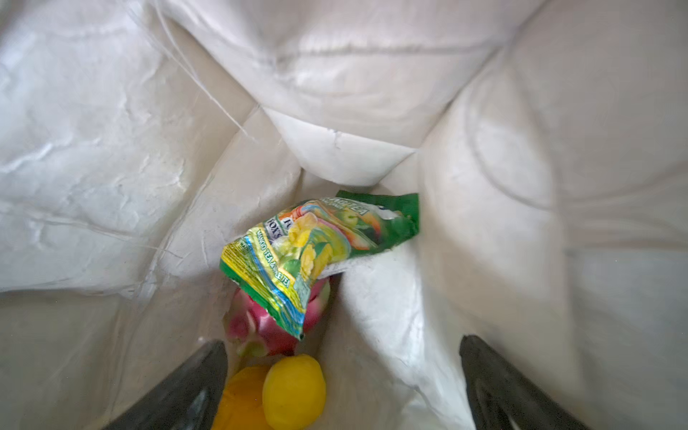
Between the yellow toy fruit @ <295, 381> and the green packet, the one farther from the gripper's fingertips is the yellow toy fruit.
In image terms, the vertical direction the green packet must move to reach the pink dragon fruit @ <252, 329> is down.
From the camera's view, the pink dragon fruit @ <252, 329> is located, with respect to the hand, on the left.
